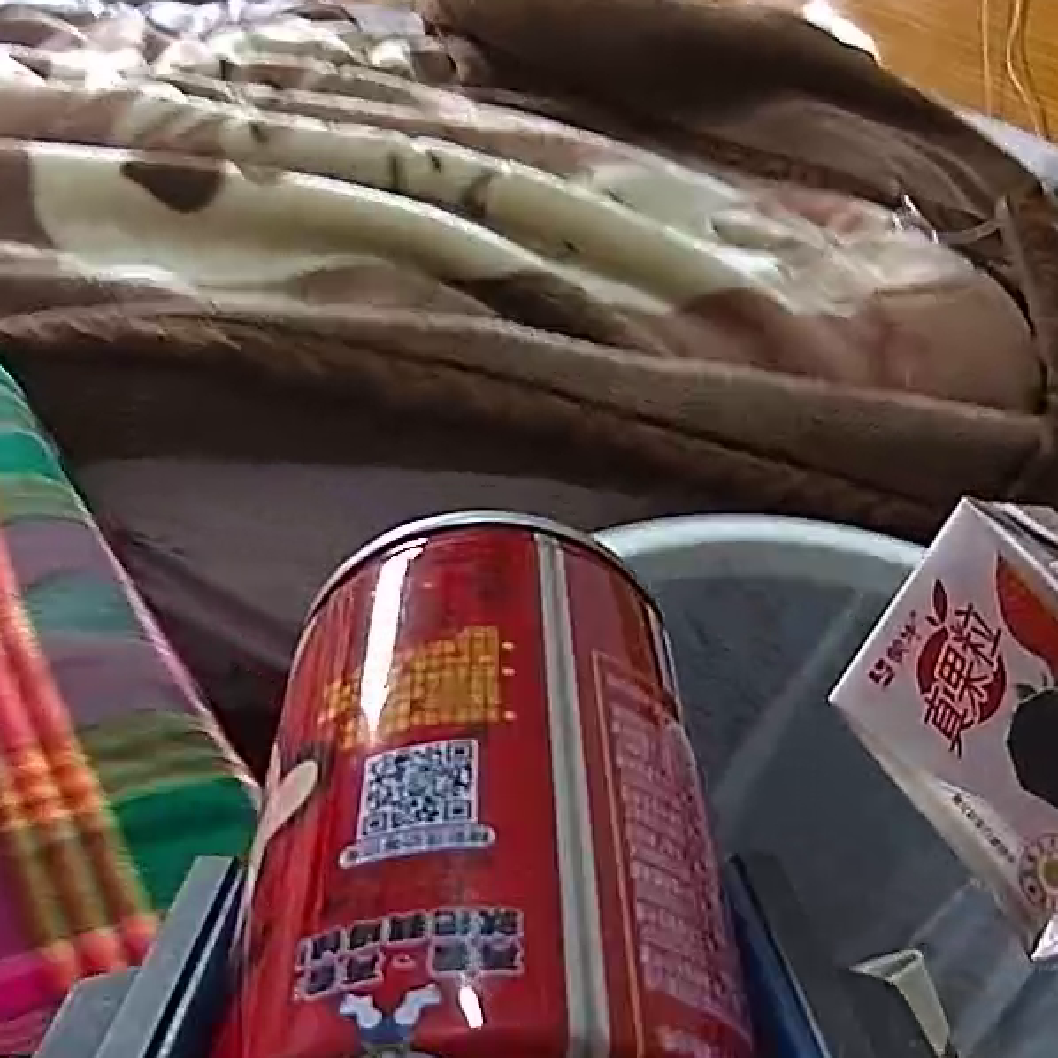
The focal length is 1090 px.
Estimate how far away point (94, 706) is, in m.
0.271
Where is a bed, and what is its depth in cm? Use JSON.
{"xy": [232, 214], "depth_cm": 66.4}
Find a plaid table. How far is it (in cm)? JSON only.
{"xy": [2, 851], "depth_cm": 22.9}
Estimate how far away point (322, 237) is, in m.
0.662
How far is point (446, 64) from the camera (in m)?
1.142
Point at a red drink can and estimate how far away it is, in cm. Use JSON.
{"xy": [489, 904], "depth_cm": 8.5}
